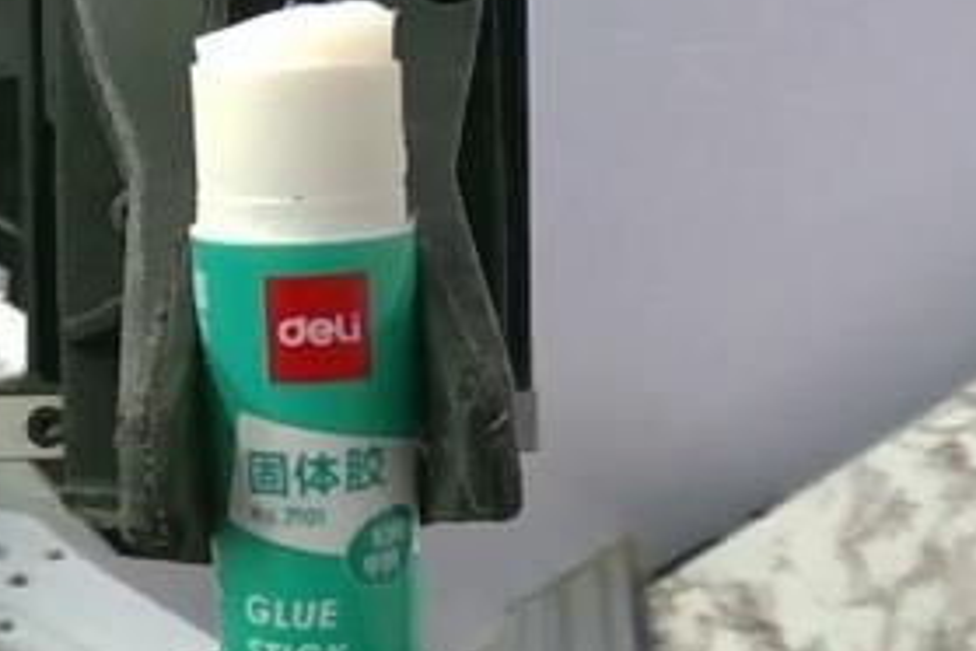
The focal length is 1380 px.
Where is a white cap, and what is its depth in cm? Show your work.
Location: (295, 92)
Edge pixels: (294, 7), (303, 238)
Span in pixels = √((303 - 294)² + (238 - 7)²) = 231 px
Real span ≈ 1.9 cm
Depth = focal length · real span / span in pixels = 1380 · 1.9 / 231 = 11.4 cm
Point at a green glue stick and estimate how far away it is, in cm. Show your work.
Location: (302, 239)
Edge pixels: (219, 444), (415, 439)
Span in pixels = √((415 - 219)² + (444 - 439)²) = 196 px
Real span ≈ 1.6 cm
Depth = focal length · real span / span in pixels = 1380 · 1.6 / 196 = 11.3 cm
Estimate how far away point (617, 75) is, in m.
0.661
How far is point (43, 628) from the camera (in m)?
0.515
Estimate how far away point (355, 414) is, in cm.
11.3
